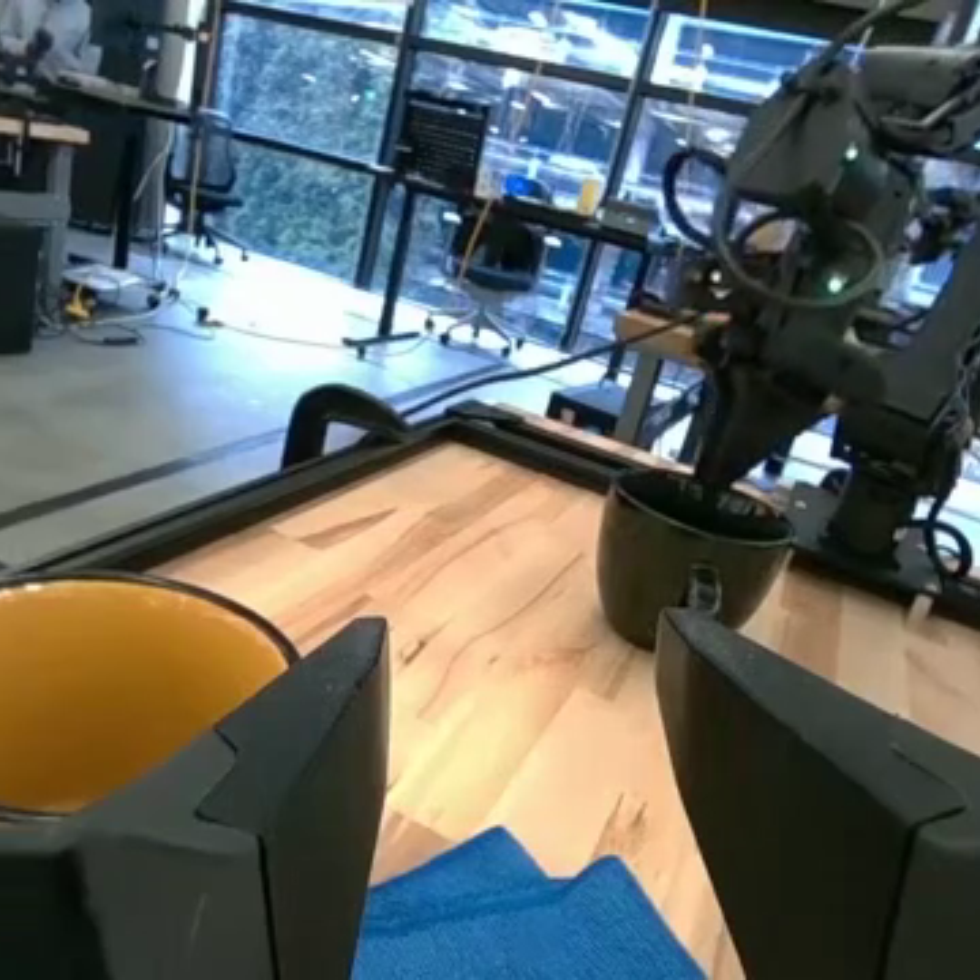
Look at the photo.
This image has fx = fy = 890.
**How far must the end effector travel sideways and vertically to aim directly at the mug at x=53, y=679 in centimeters?**
13.1 cm left / 9.1 cm down

**How much further along its pointing direction must the tool tip go to reach the level of the mug at x=53, y=679 in centimeters?**
14.2 cm

